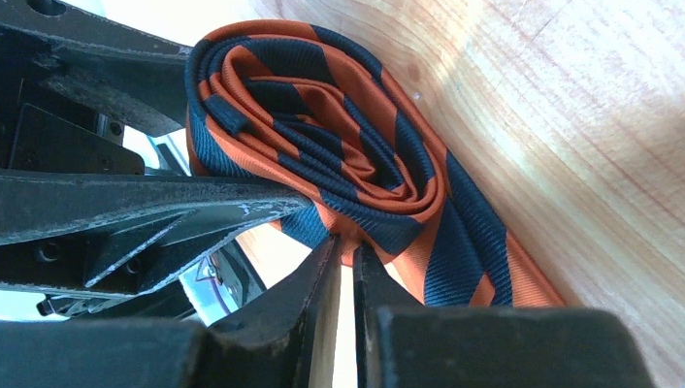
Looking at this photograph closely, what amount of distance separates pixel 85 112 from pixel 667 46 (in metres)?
0.185

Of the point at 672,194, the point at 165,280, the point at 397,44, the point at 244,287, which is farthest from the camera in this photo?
the point at 244,287

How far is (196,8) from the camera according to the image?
248 millimetres

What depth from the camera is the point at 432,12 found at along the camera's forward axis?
11.1 cm

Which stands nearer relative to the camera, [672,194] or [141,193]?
[672,194]

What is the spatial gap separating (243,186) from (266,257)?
22.1 centimetres

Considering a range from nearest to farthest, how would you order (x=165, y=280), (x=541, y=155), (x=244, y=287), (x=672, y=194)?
1. (x=672, y=194)
2. (x=541, y=155)
3. (x=165, y=280)
4. (x=244, y=287)

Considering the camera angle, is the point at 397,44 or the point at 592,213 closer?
the point at 592,213

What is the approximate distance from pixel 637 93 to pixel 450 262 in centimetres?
6.8

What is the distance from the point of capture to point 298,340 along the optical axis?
7.0 cm

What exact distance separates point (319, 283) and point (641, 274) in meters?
0.075

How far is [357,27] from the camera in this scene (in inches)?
5.47

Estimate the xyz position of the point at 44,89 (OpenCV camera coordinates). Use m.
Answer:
(-0.101, -0.035, 0.145)

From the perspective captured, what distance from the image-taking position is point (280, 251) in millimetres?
302

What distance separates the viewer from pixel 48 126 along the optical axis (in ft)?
0.480

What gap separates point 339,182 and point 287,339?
0.063 metres

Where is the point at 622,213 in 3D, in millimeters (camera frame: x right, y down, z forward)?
(63, 4, 90)

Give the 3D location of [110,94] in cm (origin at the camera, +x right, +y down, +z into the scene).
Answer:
(-8.2, -3.5, 15.1)

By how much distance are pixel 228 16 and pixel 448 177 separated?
6.06 inches

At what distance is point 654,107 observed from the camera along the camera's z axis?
7.7cm

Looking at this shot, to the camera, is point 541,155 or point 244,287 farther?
point 244,287

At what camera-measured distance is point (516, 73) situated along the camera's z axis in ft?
0.322

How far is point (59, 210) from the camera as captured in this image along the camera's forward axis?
0.365 feet
